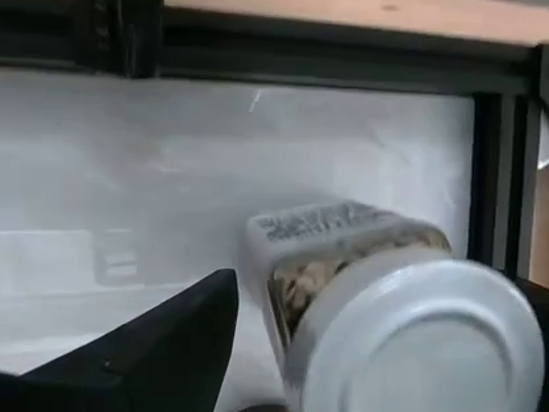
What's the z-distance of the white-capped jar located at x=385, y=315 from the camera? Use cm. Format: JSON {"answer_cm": 8.2}
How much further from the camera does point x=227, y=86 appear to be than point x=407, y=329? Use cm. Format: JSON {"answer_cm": 8.7}
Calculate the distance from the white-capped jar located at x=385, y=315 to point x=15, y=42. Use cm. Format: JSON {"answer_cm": 14.2}
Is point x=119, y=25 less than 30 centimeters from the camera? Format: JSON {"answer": true}
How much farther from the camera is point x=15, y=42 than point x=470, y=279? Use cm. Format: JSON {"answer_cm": 6.1}
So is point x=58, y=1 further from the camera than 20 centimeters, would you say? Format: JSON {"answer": false}
